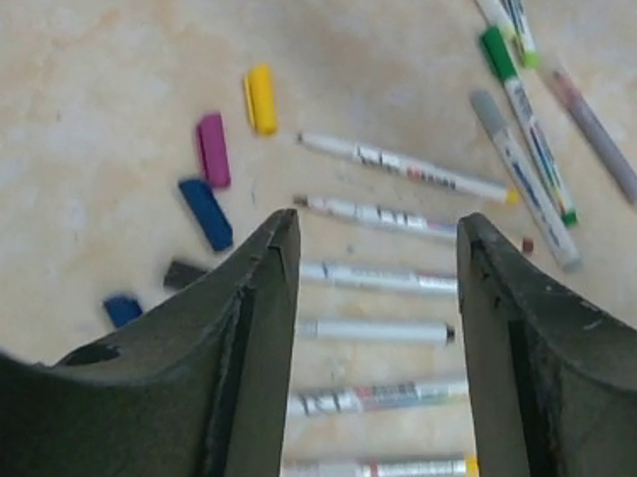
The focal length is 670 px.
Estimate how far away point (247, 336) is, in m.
0.089
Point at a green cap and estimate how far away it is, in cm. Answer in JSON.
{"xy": [495, 44], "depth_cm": 43.5}
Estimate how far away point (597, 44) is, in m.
0.474
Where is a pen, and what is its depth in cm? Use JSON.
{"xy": [415, 168], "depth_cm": 37.6}
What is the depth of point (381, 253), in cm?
35.6
